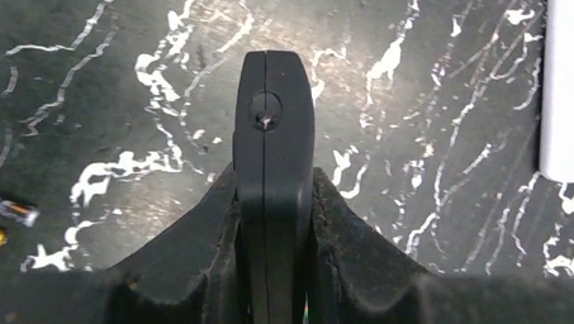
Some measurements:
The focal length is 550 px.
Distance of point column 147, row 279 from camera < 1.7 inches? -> Nope.
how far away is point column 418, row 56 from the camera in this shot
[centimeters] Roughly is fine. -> 35 centimeters.
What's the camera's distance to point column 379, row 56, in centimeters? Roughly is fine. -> 34 centimeters.
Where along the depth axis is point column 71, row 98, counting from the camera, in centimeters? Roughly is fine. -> 30 centimeters.
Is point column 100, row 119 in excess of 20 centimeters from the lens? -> Yep.
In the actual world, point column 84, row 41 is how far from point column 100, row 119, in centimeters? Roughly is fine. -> 4 centimeters.
